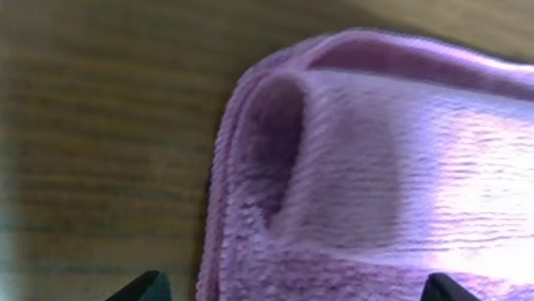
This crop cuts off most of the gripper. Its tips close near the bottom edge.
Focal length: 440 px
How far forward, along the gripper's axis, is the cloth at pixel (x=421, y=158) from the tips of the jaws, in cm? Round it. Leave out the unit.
5
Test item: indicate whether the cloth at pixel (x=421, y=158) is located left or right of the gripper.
right
